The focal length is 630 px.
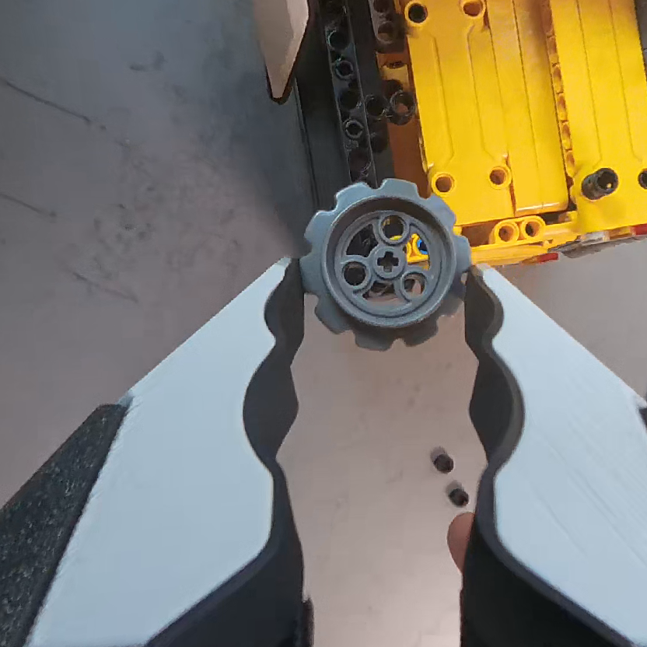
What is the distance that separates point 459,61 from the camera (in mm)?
176

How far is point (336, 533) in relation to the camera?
0.844ft

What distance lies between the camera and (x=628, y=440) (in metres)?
0.08

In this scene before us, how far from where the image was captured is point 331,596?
0.26 m

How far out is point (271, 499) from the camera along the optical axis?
0.257 feet

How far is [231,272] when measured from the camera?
251 mm

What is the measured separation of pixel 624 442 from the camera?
82 mm
